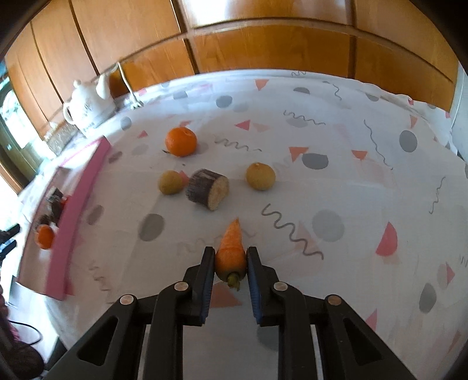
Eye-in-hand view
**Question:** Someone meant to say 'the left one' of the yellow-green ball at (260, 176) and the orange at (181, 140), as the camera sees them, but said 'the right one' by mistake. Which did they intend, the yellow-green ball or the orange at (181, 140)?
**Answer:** the orange

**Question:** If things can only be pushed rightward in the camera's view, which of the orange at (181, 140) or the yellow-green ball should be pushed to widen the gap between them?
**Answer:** the yellow-green ball

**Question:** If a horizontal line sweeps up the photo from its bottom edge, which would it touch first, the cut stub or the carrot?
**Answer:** the carrot

